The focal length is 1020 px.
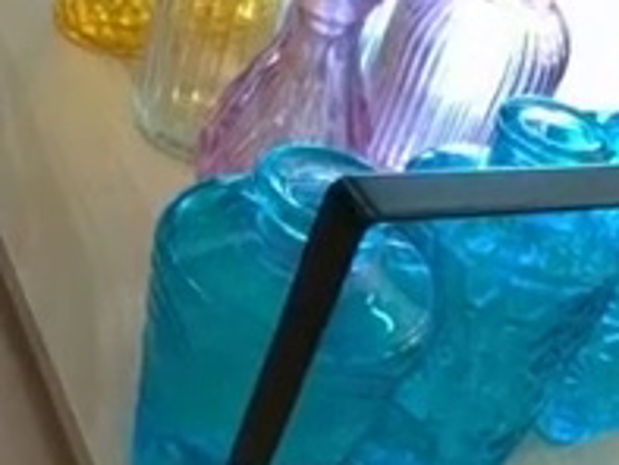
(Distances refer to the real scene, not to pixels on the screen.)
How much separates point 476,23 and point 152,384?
167 mm

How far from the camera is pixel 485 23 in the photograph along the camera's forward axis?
0.347 metres

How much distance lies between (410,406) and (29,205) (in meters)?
0.163

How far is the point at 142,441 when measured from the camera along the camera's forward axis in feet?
0.872

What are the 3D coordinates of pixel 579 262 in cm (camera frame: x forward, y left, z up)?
(26.4, -6.5, -0.8)

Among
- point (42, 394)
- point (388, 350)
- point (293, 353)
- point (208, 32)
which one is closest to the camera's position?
point (293, 353)

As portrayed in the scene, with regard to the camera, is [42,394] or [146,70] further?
[146,70]

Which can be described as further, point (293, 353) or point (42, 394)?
point (42, 394)

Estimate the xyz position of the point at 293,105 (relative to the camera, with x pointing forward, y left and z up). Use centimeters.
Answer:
(34.6, 0.7, 4.1)

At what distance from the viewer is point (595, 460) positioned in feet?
1.108

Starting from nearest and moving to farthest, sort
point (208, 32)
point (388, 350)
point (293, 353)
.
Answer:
1. point (293, 353)
2. point (388, 350)
3. point (208, 32)

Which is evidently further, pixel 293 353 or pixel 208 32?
pixel 208 32

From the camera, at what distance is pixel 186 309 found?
237 mm

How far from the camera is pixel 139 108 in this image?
0.427 metres

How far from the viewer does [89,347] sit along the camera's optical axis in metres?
0.312

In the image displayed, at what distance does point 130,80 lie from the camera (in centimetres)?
45.7

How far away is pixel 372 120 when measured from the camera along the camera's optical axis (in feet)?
1.179

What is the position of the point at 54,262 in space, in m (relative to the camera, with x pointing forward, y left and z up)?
(0.341, 0.087, -0.010)

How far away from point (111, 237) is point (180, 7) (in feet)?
0.318

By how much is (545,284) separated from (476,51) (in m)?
0.113

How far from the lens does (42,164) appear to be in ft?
1.265

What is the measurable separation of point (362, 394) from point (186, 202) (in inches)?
2.42

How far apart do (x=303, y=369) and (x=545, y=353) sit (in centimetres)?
12.4
